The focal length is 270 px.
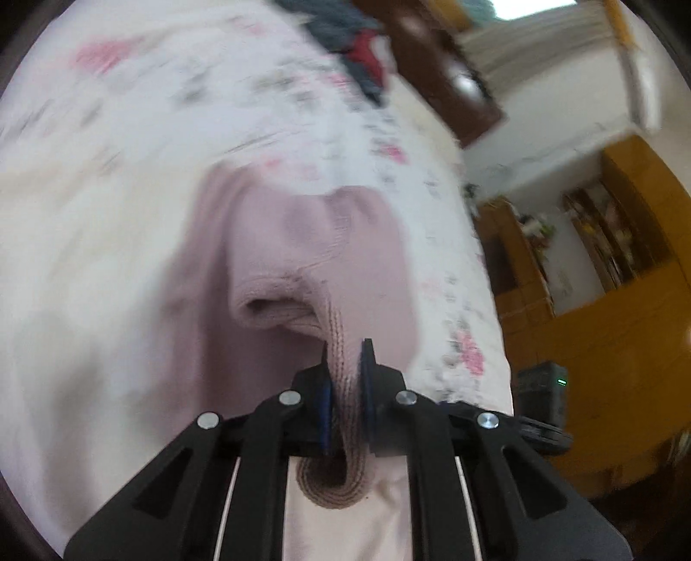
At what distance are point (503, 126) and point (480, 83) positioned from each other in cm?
41.6

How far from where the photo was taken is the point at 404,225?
0.517 m

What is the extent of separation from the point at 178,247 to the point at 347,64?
88.0 centimetres

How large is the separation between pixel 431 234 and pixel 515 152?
1.838 m

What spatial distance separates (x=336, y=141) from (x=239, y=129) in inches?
9.02

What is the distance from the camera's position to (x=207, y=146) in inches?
8.58

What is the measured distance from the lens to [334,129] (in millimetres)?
458

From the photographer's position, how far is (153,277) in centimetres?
14.9

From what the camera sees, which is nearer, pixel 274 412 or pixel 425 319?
pixel 274 412

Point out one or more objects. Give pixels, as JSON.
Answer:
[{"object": "pink knit garment", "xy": [311, 258]}, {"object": "floral bedsheet", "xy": [129, 172]}]

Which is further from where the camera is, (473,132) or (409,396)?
(473,132)

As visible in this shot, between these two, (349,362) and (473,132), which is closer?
(349,362)

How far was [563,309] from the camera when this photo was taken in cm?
172.3

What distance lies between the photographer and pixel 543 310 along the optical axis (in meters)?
1.463

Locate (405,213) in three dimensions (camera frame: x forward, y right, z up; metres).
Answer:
(0.544, 0.124, 0.150)

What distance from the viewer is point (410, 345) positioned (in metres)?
0.221

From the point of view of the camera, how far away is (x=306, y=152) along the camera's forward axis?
0.360 m

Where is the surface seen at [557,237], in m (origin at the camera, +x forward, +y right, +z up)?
(1.976, 2.065, 0.464)
